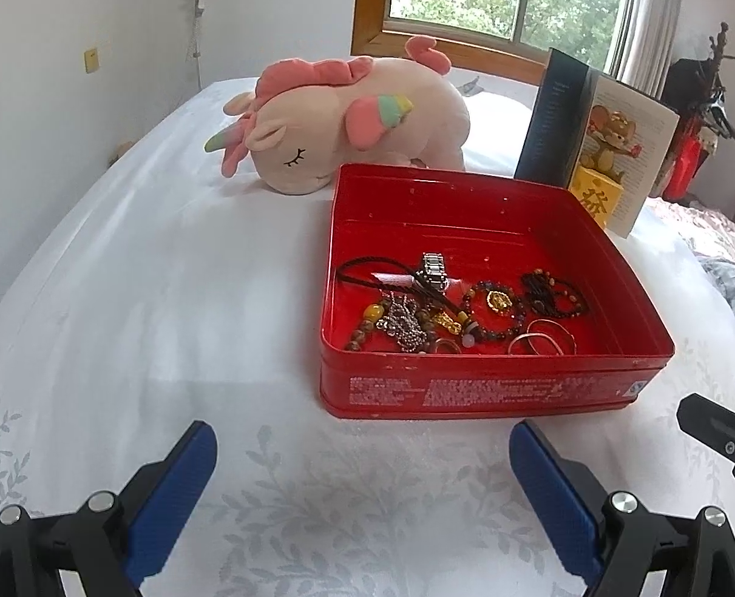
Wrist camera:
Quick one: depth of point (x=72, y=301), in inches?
Approx. 11.2 inches.
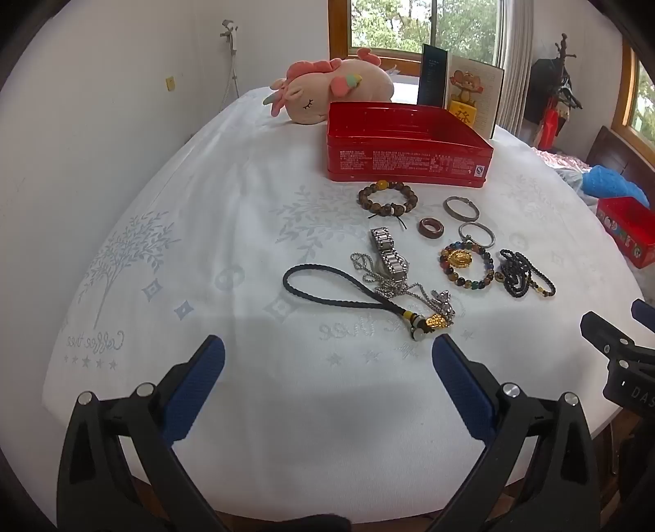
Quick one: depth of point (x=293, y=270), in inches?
Approx. 9.5 inches.
